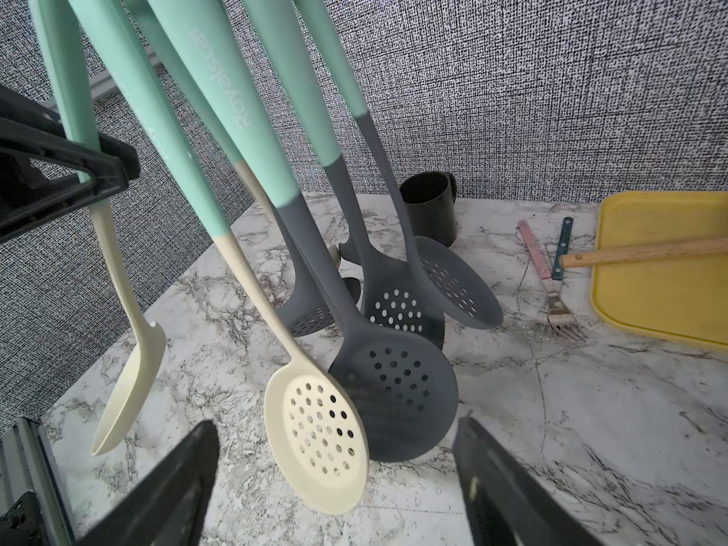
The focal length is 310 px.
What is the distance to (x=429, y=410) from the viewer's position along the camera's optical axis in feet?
0.830

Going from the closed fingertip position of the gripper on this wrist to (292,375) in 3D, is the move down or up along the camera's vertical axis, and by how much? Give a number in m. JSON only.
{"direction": "down", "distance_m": 0.029}

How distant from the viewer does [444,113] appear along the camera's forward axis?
1.764 ft

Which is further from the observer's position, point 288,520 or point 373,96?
point 373,96

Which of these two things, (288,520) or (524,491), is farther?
(288,520)

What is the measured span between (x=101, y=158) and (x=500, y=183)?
572 millimetres

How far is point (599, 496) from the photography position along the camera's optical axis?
0.928 ft

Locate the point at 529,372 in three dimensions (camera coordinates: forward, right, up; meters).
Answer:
(0.364, 0.183, -0.104)

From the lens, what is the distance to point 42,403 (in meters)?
0.617

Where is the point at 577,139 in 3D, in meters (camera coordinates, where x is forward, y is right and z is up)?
(0.469, 0.306, 0.181)

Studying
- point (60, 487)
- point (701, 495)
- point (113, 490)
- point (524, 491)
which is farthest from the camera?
point (60, 487)

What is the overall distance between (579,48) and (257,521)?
25.77 inches

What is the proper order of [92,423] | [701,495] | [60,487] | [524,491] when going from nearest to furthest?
1. [524,491]
2. [701,495]
3. [60,487]
4. [92,423]

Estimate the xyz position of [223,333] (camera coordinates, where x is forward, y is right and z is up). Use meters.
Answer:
(0.564, -0.271, -0.107)

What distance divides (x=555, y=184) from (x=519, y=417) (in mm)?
363

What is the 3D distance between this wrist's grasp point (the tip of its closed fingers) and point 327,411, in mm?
148

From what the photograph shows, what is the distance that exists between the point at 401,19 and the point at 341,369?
0.496 m

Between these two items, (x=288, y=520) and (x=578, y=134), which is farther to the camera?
(x=578, y=134)

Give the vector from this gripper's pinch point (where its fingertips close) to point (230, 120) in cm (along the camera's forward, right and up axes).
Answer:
(2.4, -4.7, 10.7)

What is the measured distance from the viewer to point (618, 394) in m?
0.326

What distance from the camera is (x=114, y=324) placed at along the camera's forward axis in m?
0.707

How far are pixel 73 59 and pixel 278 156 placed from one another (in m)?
0.094

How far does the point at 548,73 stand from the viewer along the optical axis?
0.432 m

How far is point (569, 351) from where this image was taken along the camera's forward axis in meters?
0.366

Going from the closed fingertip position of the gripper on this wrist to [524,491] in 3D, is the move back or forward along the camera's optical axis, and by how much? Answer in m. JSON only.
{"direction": "back", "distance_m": 0.027}

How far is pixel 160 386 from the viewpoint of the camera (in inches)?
20.52

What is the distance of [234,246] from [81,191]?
80 millimetres
